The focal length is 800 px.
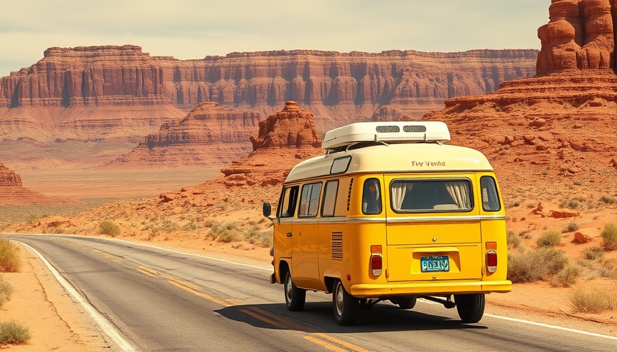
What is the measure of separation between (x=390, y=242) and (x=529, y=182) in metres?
42.4

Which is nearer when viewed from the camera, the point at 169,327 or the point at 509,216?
the point at 169,327

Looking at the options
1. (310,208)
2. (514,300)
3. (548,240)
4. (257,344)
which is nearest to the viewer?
(257,344)

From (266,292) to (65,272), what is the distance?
30.5ft

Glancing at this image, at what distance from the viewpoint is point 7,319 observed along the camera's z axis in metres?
14.4

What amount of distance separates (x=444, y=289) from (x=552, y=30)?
6217cm

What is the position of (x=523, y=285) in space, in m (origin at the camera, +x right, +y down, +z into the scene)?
(4.90, 2.51, 18.25)

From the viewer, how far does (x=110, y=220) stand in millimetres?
65938

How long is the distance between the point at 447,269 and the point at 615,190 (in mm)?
36241

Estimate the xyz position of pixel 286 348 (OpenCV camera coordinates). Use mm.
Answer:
(-294, 2274, 10500)

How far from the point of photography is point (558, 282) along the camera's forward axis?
694 inches

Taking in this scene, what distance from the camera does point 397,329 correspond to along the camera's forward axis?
11.9m

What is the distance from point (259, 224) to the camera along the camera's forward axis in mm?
49531

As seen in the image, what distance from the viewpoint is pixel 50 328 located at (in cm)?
1327

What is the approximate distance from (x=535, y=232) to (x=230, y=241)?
48.6 feet

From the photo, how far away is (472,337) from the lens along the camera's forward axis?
1107 cm

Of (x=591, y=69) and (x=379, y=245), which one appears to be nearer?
(x=379, y=245)

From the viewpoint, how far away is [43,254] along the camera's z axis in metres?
33.5

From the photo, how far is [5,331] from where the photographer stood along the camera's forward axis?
459 inches

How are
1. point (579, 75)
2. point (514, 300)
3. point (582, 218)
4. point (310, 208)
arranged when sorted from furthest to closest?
point (579, 75)
point (582, 218)
point (514, 300)
point (310, 208)

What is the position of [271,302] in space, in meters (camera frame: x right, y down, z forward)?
(-0.73, 2.52, 15.93)

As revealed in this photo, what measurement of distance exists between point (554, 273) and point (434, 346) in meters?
9.75

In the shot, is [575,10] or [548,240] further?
[575,10]
